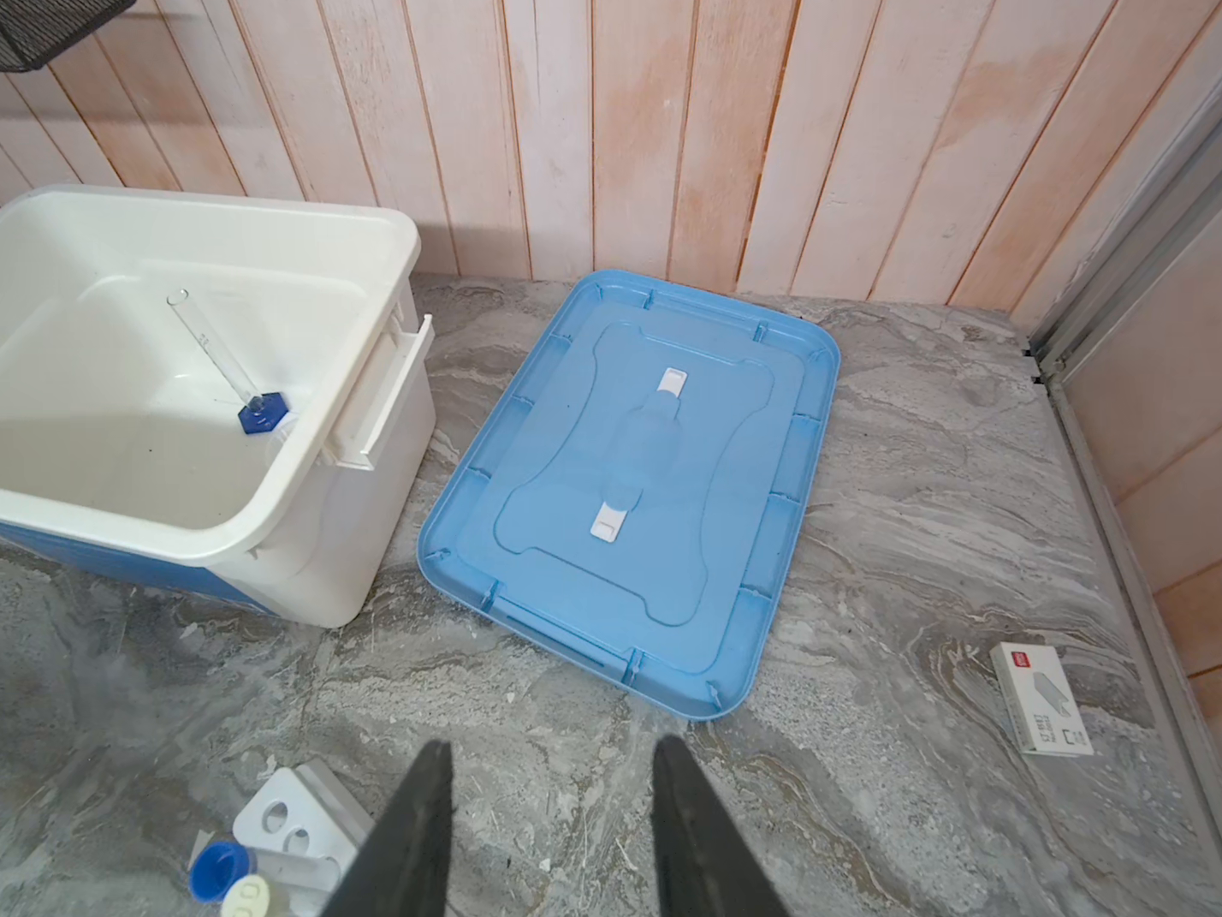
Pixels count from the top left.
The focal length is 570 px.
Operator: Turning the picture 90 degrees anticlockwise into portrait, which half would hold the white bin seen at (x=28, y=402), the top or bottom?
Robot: bottom
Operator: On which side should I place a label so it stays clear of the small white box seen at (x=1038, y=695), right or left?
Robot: left
